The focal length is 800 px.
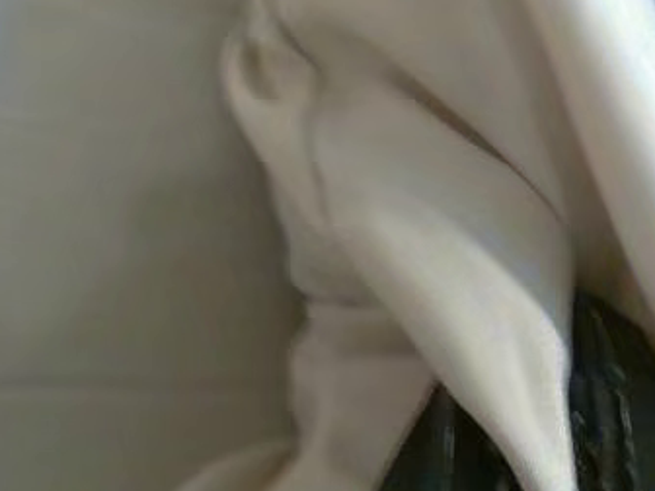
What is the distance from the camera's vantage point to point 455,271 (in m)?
0.08

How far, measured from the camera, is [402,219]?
8.9 cm

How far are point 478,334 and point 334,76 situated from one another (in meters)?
0.05

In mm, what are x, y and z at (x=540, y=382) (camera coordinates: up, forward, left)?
(-13, 73, -20)

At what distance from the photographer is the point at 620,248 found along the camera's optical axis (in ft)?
0.27

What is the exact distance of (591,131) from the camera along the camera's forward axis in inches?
3.29

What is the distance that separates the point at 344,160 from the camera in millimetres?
102

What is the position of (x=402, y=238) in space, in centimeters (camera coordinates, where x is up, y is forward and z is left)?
(0.1, 8.6, -0.8)

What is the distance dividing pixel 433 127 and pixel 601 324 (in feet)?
0.11

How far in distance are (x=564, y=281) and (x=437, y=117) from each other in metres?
0.03

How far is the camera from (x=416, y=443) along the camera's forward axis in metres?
0.07

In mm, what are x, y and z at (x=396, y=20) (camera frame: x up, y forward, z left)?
(30, 106, -9)

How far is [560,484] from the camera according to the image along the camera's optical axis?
7.2cm

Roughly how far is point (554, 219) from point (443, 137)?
0.059ft

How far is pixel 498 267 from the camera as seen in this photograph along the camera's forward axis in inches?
3.15

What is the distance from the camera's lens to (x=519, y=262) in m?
0.08
